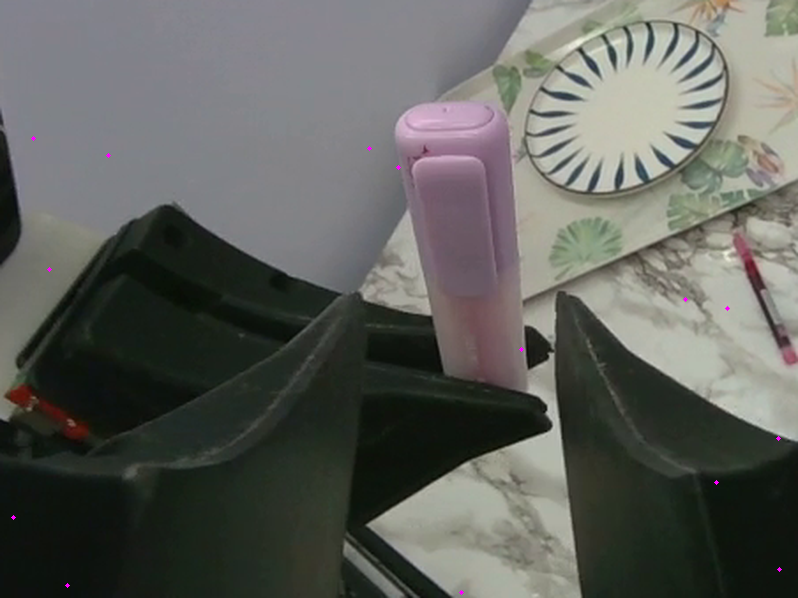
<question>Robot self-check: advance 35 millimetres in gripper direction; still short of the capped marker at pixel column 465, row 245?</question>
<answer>no</answer>
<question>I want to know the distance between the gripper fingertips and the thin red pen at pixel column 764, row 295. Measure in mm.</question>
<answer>432 millimetres</answer>
